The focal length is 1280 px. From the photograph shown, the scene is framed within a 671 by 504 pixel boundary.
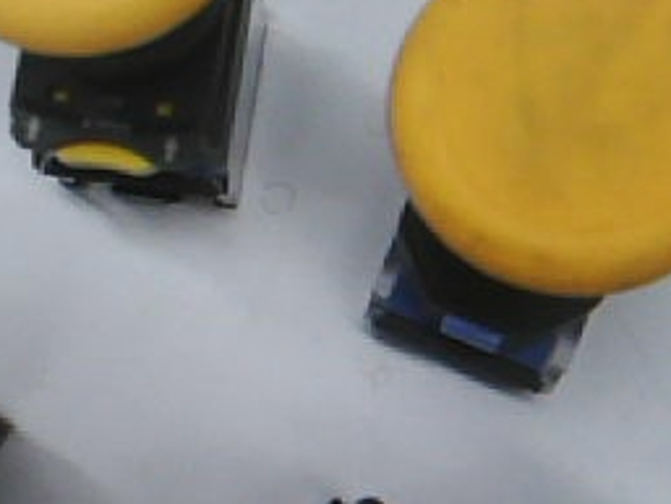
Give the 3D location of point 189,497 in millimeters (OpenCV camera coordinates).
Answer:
(-22, 37, 193)

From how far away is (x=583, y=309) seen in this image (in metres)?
0.167

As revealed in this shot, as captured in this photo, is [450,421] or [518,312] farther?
[450,421]

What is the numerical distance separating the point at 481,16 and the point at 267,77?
81mm

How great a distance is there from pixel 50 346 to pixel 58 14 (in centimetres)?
7.9

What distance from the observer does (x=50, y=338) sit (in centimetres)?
19.8

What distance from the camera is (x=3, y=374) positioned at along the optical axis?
0.197m

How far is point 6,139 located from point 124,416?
0.049 meters

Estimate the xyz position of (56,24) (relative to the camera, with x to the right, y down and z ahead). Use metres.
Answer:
(-0.028, -0.023, 0.131)

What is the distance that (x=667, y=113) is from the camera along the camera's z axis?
0.421 ft

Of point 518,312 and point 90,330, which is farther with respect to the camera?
point 90,330

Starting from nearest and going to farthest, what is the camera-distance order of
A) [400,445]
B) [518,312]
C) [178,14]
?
[178,14] < [518,312] < [400,445]

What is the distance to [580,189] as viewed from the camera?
12.6 cm

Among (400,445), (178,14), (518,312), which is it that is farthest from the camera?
(400,445)

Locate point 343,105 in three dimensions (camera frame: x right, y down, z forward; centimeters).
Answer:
(0.1, -2.4, 20.7)

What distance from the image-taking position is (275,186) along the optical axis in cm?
20.4

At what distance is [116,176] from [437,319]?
0.052m

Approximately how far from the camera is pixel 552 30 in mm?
130

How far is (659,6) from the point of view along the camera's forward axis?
0.131m

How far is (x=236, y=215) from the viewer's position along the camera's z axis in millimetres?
203

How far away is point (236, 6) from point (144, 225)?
0.045 metres

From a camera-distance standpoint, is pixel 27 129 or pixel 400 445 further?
pixel 400 445

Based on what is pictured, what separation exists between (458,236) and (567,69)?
0.066 ft
